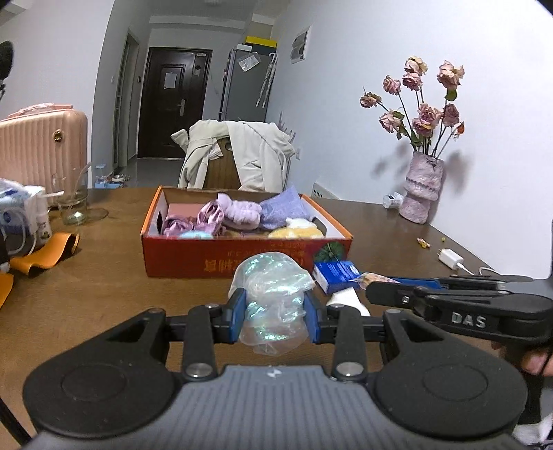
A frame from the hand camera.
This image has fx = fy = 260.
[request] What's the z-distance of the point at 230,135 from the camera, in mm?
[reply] 1178 mm
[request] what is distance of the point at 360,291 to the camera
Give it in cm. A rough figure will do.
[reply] 40 cm
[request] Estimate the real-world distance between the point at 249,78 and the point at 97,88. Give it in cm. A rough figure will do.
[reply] 175 cm
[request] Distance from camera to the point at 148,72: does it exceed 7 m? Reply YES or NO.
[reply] NO
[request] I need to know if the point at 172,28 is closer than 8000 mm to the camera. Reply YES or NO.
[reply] YES
